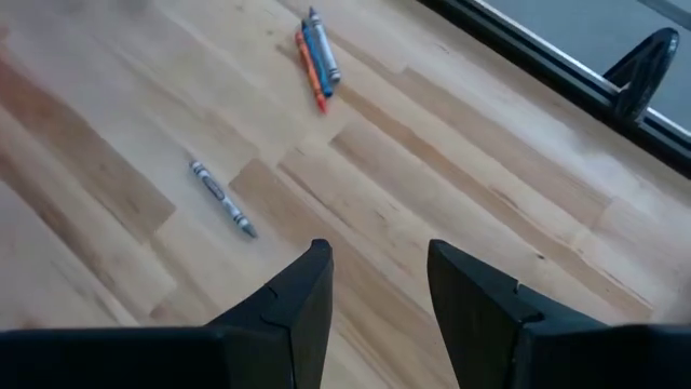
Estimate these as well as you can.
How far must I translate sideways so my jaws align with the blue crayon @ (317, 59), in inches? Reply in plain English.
The off-center distance of the blue crayon @ (317, 59) from the gripper centerline is 1.8 inches to the left.
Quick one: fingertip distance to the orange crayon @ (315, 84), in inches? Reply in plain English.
The orange crayon @ (315, 84) lies roughly 10.4 inches from the fingertips.
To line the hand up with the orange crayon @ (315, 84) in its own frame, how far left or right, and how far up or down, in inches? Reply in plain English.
To line the gripper up with the orange crayon @ (315, 84) in its own frame, it should move 1.8 inches to the left and 1.5 inches up.
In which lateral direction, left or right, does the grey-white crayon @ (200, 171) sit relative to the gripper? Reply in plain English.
Measured against the claw, the grey-white crayon @ (200, 171) lies left.
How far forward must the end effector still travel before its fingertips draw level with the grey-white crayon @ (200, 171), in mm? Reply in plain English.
The forward distance from the fingertips along the tool axis to the grey-white crayon @ (200, 171) is 213 millimeters.
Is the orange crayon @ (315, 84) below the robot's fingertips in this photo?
No.
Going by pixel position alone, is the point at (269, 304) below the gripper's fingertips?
Yes.
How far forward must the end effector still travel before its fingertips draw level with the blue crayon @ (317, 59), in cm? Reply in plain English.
To be level with the blue crayon @ (317, 59), the gripper must still advance 27.5 centimeters.
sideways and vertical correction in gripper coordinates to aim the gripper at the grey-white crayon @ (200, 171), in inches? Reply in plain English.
To line the gripper up with the grey-white crayon @ (200, 171) in its own frame, it should move 6.0 inches to the left and 1.4 inches down.
